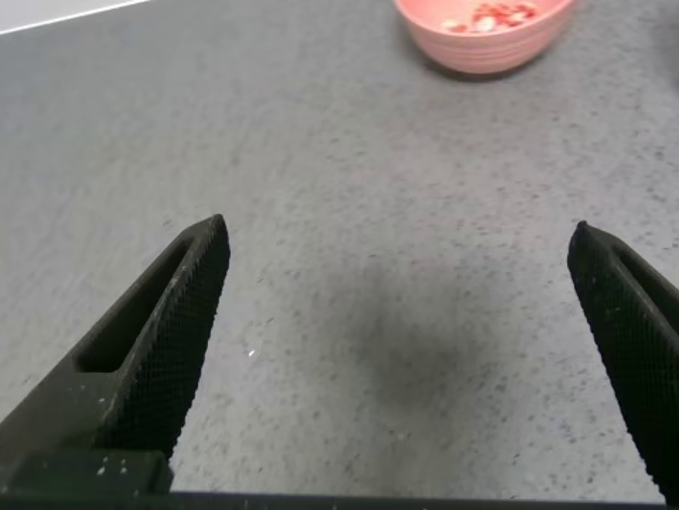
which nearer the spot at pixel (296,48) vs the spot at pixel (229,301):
The spot at pixel (229,301)
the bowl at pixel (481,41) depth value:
32.2 centimeters
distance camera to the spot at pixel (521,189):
33.8 centimeters
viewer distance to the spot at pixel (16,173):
52.4 centimeters
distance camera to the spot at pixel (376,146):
39.4 centimeters
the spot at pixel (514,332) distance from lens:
29.7 centimeters
